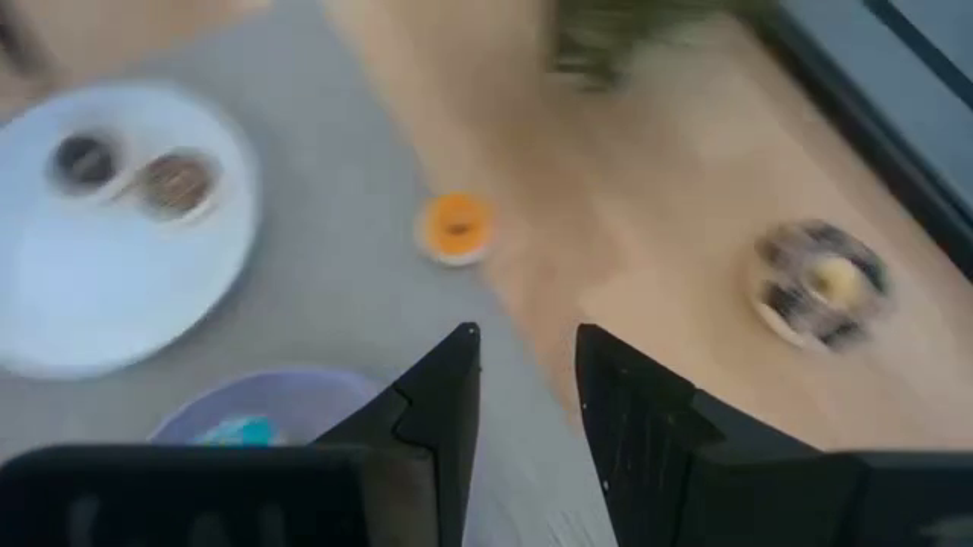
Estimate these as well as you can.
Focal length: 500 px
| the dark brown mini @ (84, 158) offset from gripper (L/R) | Left 284 mm |
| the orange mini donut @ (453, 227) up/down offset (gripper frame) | Down 30 mm |
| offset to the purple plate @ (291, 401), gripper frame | Left 130 mm, down 122 mm and forward 158 mm |
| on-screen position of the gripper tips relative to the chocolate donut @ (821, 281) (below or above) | Below |
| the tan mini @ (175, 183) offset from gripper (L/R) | Left 221 mm |
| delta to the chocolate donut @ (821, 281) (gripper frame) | Right 204 mm, down 59 mm and forward 198 mm |
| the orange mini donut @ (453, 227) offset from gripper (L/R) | Left 33 mm |
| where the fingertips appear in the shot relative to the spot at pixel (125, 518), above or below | Above |
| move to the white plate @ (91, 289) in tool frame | Left 273 mm, down 67 mm and forward 203 mm |
